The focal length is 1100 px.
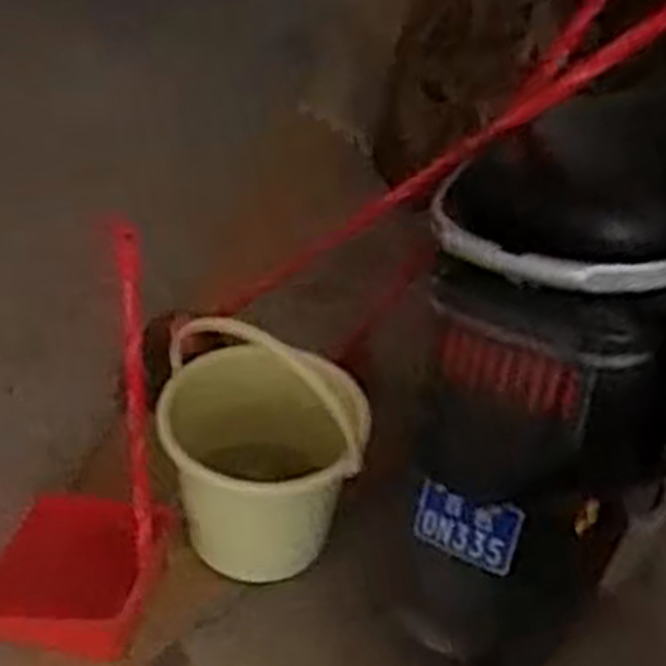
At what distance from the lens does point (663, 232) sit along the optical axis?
127.2cm

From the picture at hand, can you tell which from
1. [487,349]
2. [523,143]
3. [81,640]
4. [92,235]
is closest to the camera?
[487,349]

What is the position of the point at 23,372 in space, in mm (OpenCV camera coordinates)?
(-573, 73, 2013)

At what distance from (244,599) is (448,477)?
0.411 meters

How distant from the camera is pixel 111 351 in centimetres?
192.8

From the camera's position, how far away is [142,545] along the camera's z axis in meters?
1.513

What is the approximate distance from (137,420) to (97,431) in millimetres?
521

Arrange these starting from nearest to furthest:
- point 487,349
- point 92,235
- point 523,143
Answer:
1. point 487,349
2. point 523,143
3. point 92,235

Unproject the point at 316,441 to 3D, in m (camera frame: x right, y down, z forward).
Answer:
(-0.024, 0.156, 1.568)

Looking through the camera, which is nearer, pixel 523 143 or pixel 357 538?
pixel 357 538

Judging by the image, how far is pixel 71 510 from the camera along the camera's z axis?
165.0 cm

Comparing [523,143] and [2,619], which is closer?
[2,619]

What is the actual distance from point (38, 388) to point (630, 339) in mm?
1163

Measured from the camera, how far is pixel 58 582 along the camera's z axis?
1564mm

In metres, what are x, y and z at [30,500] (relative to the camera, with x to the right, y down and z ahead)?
(-0.467, 0.258, 1.659)

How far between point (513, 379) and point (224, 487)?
0.436 meters

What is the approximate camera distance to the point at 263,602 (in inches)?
62.66

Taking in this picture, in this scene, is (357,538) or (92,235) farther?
(92,235)

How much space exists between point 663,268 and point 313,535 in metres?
0.611

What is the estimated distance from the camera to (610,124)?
1670 mm

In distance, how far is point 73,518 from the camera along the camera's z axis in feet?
5.393

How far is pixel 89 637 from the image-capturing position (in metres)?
1.482

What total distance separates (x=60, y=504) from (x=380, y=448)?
53.0 centimetres
